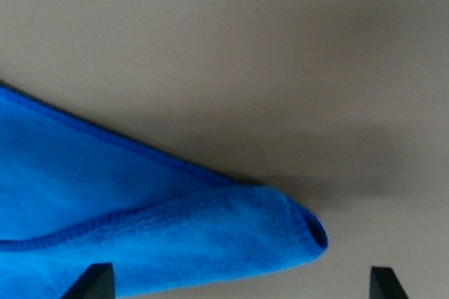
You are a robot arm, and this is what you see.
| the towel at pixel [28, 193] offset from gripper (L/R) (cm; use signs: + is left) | 10 |
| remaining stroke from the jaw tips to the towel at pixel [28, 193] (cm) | 4 |
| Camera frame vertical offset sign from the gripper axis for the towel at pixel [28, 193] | up |
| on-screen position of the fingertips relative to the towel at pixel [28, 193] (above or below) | below |
